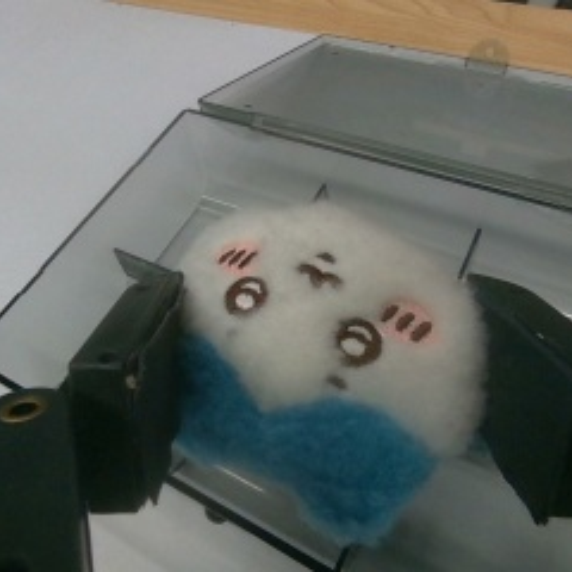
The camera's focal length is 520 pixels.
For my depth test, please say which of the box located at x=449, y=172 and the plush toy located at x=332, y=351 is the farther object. Probably the box.
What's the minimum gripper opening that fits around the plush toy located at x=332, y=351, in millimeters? It measures about 49 millimeters.
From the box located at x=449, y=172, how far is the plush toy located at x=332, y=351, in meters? Estimated: 0.122 meters.
